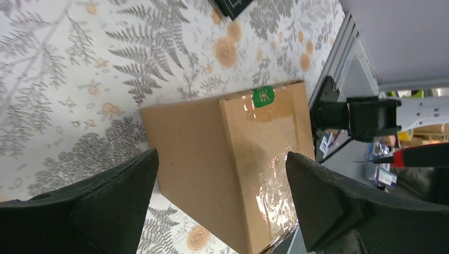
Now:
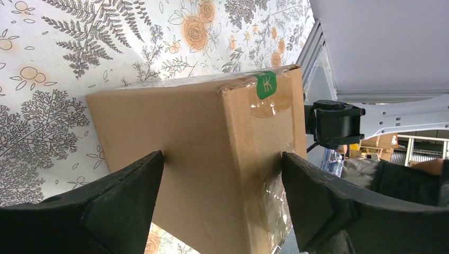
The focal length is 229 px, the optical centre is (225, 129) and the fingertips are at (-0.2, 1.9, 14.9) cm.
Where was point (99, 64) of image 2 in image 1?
[153, 93]
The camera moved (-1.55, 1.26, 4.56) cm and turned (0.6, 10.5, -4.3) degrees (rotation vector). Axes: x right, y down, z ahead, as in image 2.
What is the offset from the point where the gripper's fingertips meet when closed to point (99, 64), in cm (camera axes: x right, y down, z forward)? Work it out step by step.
Match in image 1: (153, 93)
Lens distortion: small
With the camera's turn undone = (153, 93) rotated by (-0.6, -10.5, 4.3) degrees = (107, 85)
Disparity in y = 85 - 64 = 21 px
Pixels from centre = 85 - 129 = -44 px
Depth = (focal length * move down - pixels from centre * move ahead) / disparity = (229 * 1.26 - (-44) * 4.56) / 21 = (288.54 - (-200.64)) / 21 = 489.18 / 21 = 23.3 cm
Right of the camera ≈ -13.0 cm
Down from the camera ≈ -6.7 cm
Offset = (right, down, depth) - fingertips = (-13.0, -6.7, 23.3) - (-0.2, 1.9, 14.9) = (-12.8, -8.6, 8.4) cm
Between the fingers? no
